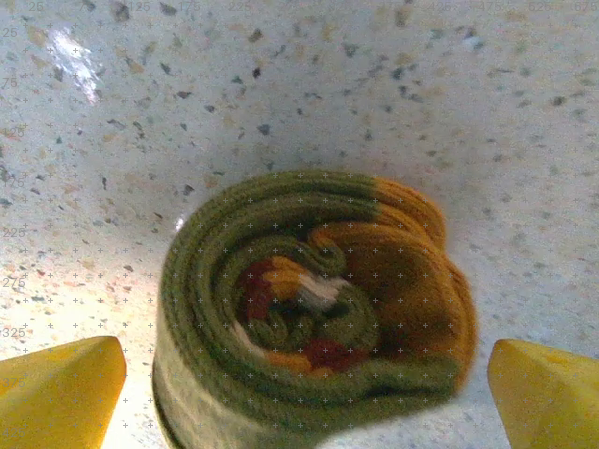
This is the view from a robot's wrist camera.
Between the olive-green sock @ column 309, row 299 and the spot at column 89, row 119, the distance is 6.5 centimeters.
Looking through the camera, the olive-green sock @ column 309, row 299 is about 8.2 centimeters away.
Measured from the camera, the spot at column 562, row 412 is 6.7 centimeters away.
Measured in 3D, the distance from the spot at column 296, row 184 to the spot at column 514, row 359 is 6.4 centimeters.
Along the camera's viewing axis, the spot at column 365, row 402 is 6.6 centimeters out.
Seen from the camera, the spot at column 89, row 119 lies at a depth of 8.2 centimeters.
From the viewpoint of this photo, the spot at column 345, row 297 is 8.4 centimeters away.
